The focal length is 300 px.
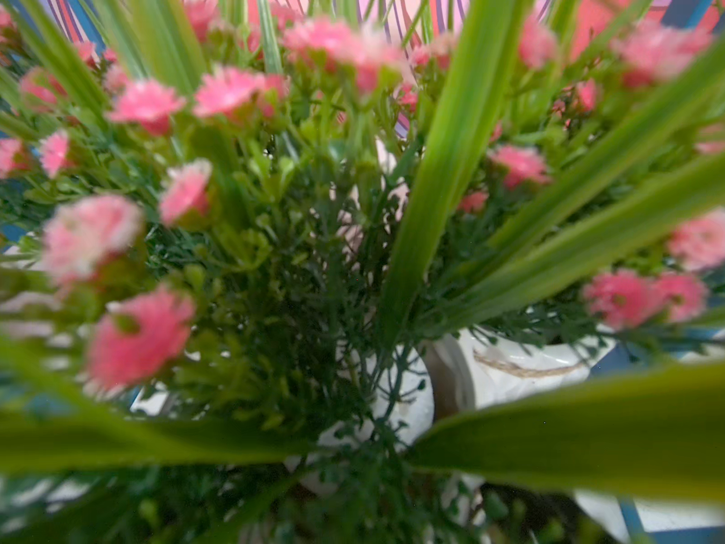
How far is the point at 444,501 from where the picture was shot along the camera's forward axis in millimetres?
82

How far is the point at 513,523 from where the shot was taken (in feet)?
0.203

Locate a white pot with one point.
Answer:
(418,399)

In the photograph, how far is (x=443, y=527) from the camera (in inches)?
2.92

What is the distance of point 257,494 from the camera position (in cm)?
8.0

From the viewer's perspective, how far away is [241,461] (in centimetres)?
6.7

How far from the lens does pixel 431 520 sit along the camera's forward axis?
7.4cm

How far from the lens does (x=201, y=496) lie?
0.206 feet

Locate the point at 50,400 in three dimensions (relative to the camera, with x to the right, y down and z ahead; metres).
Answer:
(-0.046, 0.018, 0.043)

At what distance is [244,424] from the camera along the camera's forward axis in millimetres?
74
